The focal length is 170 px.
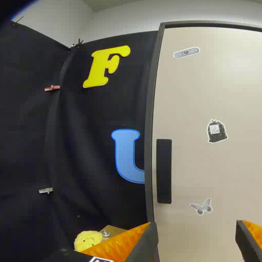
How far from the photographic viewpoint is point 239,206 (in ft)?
0.840

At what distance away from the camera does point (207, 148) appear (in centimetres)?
29.1

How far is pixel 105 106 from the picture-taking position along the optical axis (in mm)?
916

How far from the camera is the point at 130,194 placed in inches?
33.01

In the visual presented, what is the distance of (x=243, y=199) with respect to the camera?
0.253 m

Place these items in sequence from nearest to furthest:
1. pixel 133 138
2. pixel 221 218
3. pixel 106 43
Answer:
pixel 221 218
pixel 133 138
pixel 106 43

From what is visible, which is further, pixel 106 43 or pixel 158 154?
pixel 106 43

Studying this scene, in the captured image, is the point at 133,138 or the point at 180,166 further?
the point at 133,138

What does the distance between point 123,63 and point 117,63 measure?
0.143ft

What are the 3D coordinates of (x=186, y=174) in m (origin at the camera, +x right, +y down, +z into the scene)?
(0.105, 0.098, 0.306)

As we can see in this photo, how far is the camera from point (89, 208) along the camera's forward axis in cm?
92.9

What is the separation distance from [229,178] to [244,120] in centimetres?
13.5

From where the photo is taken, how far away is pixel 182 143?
31.1cm

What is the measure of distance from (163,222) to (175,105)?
0.293 meters

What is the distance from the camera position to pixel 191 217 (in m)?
0.298

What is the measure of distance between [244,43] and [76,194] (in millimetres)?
1103

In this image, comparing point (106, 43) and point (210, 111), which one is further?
point (106, 43)

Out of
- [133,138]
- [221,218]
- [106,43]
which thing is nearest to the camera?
[221,218]

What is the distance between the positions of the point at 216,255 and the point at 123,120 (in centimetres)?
76.1

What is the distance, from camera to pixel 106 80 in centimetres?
93.2

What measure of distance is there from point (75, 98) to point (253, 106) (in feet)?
3.133

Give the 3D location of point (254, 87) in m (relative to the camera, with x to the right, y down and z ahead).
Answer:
(0.226, -0.108, 0.256)

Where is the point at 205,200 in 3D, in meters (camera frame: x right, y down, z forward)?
(0.142, 0.160, 0.287)
